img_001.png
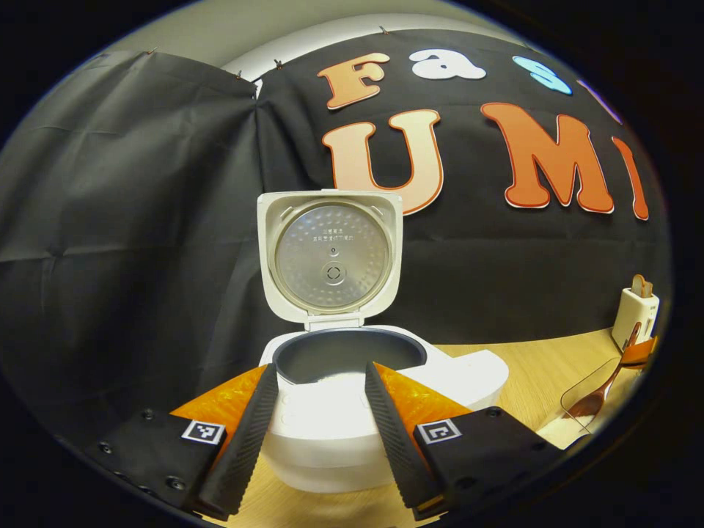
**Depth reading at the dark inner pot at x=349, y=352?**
That's 39.9 cm.

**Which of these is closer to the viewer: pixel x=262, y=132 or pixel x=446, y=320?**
Going with pixel x=446, y=320.

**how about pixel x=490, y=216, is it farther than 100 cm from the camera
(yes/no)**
No

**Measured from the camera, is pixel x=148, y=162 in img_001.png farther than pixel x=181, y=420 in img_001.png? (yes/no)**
Yes

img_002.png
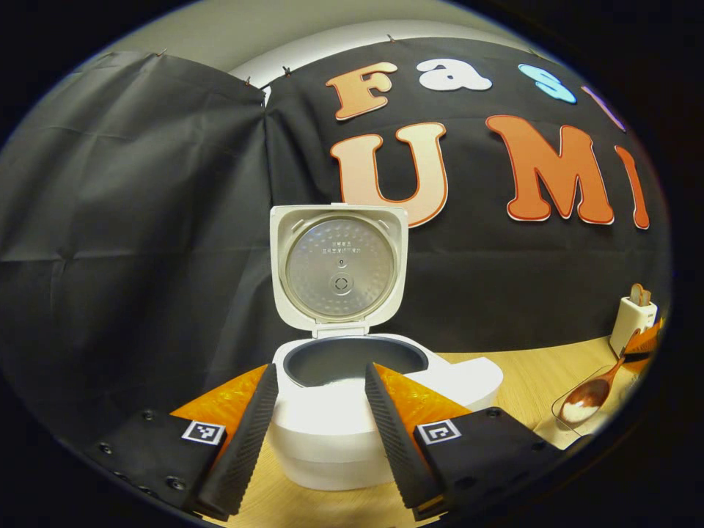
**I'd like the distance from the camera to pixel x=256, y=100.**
The camera is 83.4 cm from pixel x=256, y=100.

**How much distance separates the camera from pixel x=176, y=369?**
I'd estimate 45.7 cm.

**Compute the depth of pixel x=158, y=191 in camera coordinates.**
Roughly 45.0 cm from the viewpoint.

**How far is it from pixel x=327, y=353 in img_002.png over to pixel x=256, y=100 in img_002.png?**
Somewhere around 127.4 cm.

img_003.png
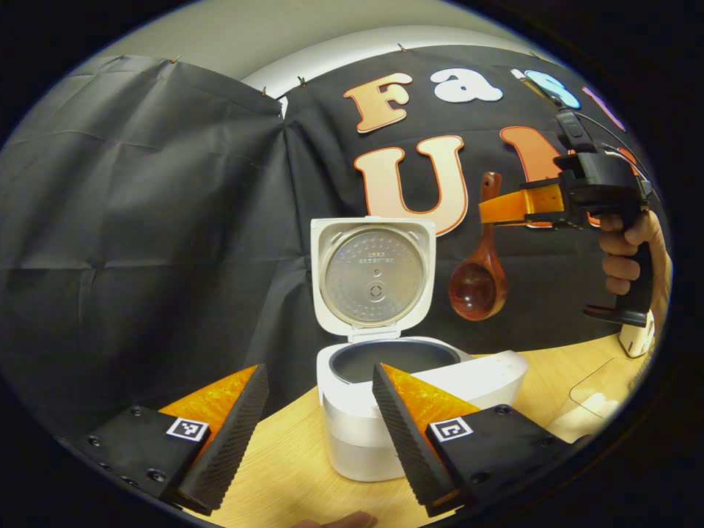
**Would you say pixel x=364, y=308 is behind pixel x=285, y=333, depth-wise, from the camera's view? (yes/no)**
No

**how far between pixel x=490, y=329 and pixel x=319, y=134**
Around 100.8 cm, point to point.

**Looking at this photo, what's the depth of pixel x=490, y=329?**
Its depth is about 56.4 cm.

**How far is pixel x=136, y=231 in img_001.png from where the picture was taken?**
That's 39.7 cm.

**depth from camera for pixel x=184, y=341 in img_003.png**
Maybe 47.5 cm.

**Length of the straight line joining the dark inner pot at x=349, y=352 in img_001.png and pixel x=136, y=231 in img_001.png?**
Around 59.9 cm, point to point.

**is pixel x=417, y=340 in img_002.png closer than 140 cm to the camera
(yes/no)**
Yes

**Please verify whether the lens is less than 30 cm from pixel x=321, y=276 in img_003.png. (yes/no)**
No

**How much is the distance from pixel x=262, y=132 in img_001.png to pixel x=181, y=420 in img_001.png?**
About 105.6 cm, straight-line.

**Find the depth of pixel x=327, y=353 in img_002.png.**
Maybe 39.6 cm.

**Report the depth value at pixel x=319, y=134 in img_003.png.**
Depth: 83.7 cm.

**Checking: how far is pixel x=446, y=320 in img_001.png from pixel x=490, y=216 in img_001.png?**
Somewhere around 32.1 cm.

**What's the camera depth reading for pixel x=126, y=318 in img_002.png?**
Approximately 36.0 cm.

